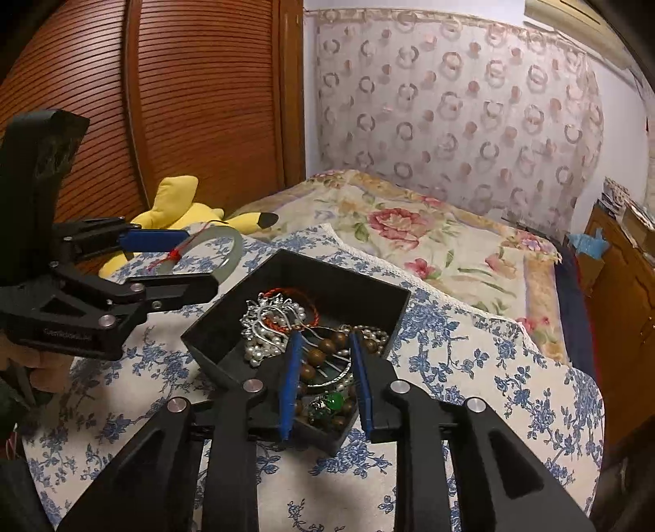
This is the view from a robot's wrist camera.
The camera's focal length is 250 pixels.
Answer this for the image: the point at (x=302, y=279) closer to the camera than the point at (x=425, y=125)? yes
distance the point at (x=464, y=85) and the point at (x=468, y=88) 3.3 cm
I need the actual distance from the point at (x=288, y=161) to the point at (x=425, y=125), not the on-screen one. 105.6 cm
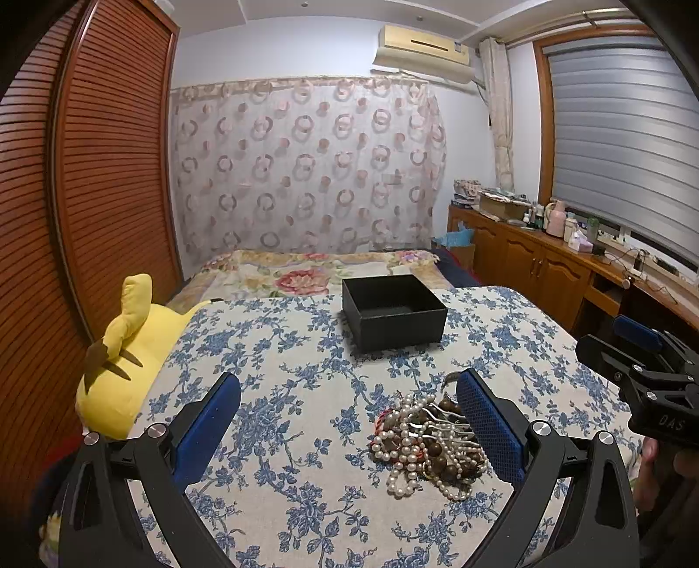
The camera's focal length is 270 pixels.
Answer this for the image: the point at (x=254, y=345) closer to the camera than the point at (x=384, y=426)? no
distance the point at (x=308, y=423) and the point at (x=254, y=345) 16.1 cm
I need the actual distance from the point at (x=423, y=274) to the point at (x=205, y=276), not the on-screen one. 110.5 cm
